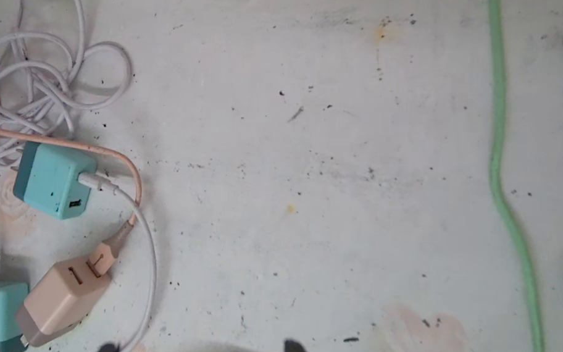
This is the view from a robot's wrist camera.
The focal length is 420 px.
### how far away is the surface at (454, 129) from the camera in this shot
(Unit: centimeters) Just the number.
22.7

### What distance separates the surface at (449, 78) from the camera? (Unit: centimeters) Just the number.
22.6

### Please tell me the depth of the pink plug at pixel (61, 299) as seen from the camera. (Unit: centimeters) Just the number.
23.2

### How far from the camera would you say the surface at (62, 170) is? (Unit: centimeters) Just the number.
24.6

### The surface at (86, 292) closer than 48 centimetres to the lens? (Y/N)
Y

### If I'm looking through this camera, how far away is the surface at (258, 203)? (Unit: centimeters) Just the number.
24.8

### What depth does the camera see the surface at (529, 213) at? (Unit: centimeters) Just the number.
22.2

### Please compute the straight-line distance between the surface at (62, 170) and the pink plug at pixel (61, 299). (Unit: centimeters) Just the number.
7.3

